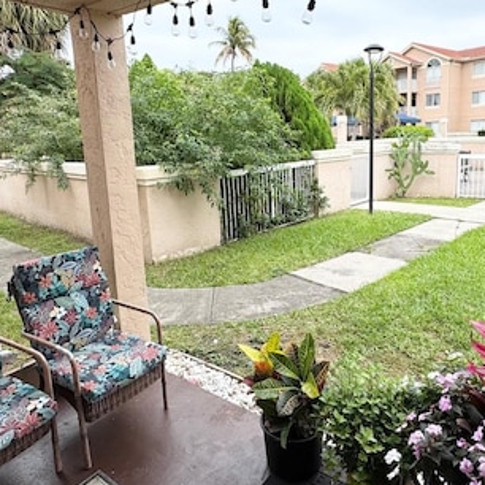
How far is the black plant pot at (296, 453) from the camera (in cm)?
189.2
